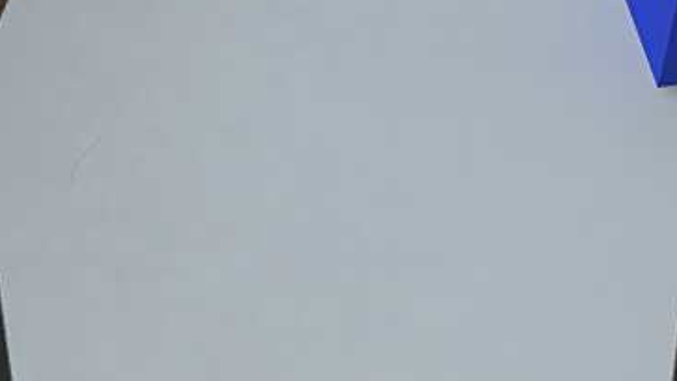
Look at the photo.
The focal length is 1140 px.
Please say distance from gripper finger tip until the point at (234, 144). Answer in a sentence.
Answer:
The distance separating the point at (234, 144) from the fingertips is 14 cm.
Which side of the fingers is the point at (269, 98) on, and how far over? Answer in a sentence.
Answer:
The side offset from the fingertips to the point at (269, 98) works out to 2 cm left.
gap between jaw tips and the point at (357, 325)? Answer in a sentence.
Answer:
The distance from the fingertips to the point at (357, 325) is 11 cm.
